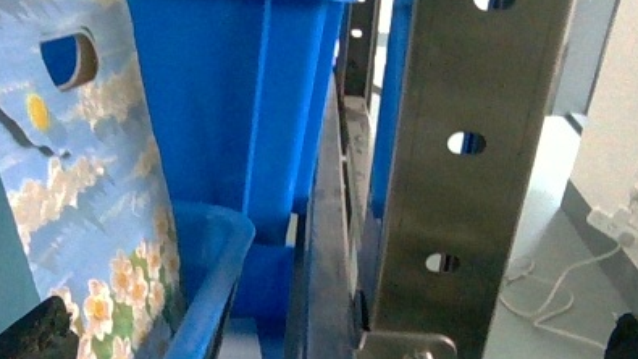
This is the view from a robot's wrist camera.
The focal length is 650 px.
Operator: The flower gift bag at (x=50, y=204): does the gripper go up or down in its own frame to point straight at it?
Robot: Down.
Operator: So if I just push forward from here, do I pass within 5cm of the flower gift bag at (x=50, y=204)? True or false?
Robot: False.
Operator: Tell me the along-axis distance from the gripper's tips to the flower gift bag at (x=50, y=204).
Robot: 8.7cm.
